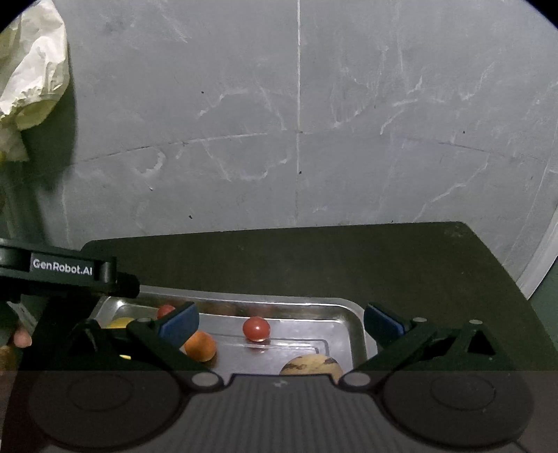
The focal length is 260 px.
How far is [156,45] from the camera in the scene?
208 millimetres

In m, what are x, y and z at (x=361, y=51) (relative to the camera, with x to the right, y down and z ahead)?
(0.095, -0.225, 0.233)

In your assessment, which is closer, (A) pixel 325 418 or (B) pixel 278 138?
(A) pixel 325 418

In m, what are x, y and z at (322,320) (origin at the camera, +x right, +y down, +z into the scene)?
(0.041, 0.074, 0.245)

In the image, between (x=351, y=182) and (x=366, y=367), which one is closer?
(x=366, y=367)

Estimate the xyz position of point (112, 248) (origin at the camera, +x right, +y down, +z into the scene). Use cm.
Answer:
(-26.0, 0.6, 34.5)

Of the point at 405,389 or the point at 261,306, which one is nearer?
the point at 405,389

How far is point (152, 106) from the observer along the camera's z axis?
0.26 meters

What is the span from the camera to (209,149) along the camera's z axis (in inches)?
11.72

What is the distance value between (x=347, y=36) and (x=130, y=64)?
254 millimetres

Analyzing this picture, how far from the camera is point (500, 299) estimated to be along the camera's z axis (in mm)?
246

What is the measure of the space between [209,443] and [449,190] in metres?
0.44

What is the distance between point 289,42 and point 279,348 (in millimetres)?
318

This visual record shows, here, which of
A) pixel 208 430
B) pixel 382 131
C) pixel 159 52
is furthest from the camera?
pixel 382 131

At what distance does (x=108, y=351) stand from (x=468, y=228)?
1.594ft

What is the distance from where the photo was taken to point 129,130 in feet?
0.88

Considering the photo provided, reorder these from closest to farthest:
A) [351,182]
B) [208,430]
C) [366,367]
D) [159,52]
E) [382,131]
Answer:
[208,430] < [366,367] < [159,52] < [382,131] < [351,182]

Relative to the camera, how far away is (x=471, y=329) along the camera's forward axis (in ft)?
0.24

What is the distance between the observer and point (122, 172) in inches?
11.90

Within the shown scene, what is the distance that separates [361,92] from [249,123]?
0.14 m

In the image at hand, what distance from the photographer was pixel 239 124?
28.3 cm

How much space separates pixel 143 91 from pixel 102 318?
26.6 centimetres

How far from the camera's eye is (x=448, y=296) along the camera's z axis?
0.26m
